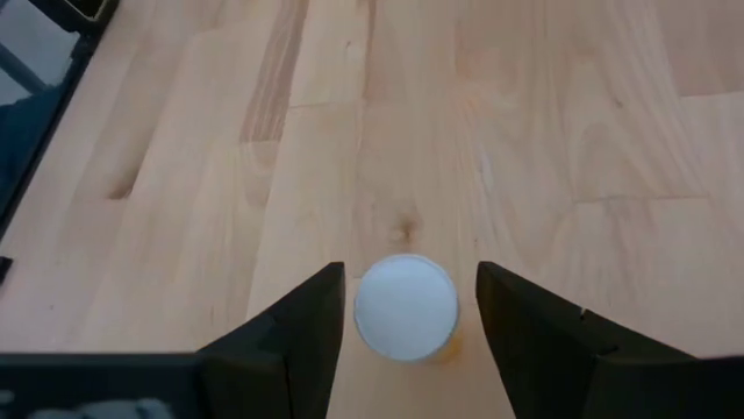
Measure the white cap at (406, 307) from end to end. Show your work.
Actual size ≈ 2.6 cm
Edge pixels: (406, 254), (406, 361)
Size in the image = 361 - 254 = 107 px
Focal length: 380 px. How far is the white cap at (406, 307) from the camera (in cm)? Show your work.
Depth = focal length · actual size / size in the image = 380 · 2.6 / 107 = 9.2 cm
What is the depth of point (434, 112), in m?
0.184
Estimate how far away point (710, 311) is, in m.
0.122
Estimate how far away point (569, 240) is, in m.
0.143
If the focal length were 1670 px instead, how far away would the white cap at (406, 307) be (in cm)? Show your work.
Depth = focal length · actual size / size in the image = 1670 · 2.6 / 107 = 40.6 cm
